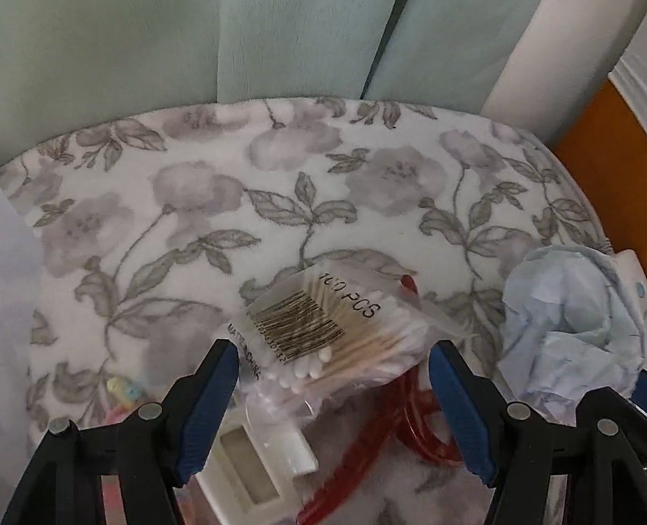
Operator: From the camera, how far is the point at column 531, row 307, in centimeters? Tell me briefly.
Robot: The point at column 531, row 307 appears at a camera distance of 14.5 centimeters.
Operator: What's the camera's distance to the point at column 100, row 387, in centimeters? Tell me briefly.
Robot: The point at column 100, row 387 appears at a camera distance of 13.6 centimeters.
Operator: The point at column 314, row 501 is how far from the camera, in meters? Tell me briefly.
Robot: The distance between the lens and the point at column 314, row 501 is 0.106 meters.
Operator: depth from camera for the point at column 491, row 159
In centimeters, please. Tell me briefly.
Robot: The camera sees the point at column 491, row 159 at a depth of 24.7 centimeters.
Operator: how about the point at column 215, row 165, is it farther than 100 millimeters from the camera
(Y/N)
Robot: Y.
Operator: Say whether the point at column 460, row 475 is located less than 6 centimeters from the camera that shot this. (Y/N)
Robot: N.
